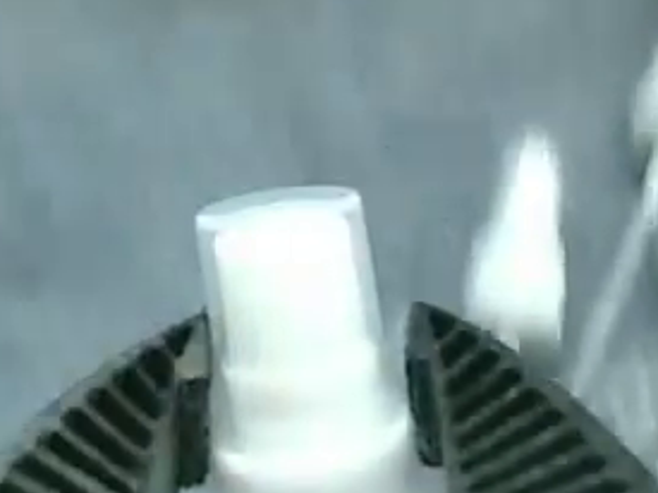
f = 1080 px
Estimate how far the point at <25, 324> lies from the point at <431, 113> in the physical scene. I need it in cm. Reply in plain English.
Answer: The 3D distance between the point at <431, 113> and the point at <25, 324> comes to 12.7 cm.
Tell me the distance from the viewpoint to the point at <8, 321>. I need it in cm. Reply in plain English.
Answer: From the lens, the point at <8, 321> is about 30.0 cm away.
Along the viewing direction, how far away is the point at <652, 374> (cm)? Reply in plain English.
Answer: Measured from the camera, the point at <652, 374> is 27.0 cm away.
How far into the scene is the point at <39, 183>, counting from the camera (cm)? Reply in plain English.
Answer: The camera is separated from the point at <39, 183> by 31.0 cm.
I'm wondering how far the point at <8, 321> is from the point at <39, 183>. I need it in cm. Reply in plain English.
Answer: Measured point to point, the point at <39, 183> and the point at <8, 321> are 4.1 cm apart.
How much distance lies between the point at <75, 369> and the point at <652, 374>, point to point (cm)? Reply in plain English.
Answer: The actual distance between the point at <75, 369> and the point at <652, 374> is close to 14.9 cm.
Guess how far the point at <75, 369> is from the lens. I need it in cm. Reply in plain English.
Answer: The z-distance from the camera to the point at <75, 369> is 29.3 cm.
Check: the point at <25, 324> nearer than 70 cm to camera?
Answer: Yep
